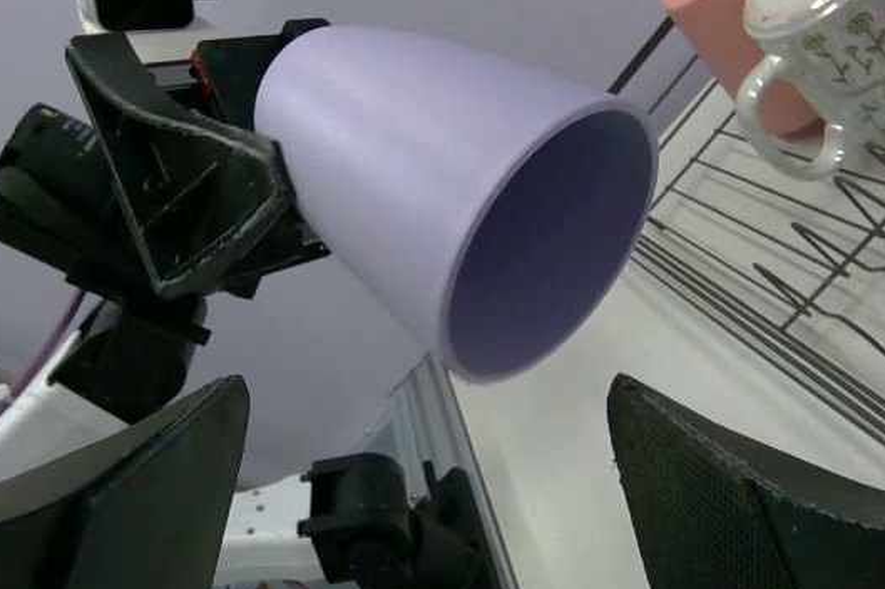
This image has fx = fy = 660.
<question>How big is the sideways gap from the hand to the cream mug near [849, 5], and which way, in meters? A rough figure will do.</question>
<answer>0.22 meters to the right</answer>
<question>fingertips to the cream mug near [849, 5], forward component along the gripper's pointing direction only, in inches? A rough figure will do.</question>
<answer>10 inches</answer>
